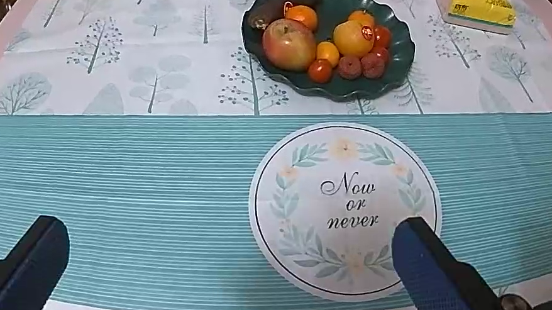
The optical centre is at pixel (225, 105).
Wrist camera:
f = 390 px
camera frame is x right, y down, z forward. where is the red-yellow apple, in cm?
(7.6, -7.9, 45.2)
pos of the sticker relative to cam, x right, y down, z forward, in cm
(18.3, -10.0, 46.9)
